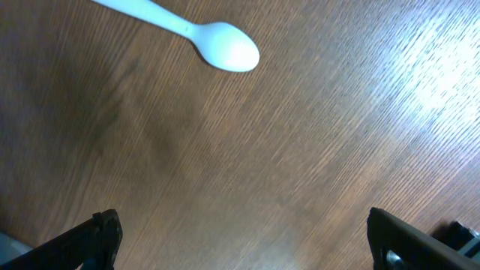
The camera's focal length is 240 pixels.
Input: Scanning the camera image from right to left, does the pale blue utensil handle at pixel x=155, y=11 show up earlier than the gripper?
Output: no
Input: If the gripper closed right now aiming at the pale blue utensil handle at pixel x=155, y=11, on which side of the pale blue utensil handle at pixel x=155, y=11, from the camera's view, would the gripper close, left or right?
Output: right
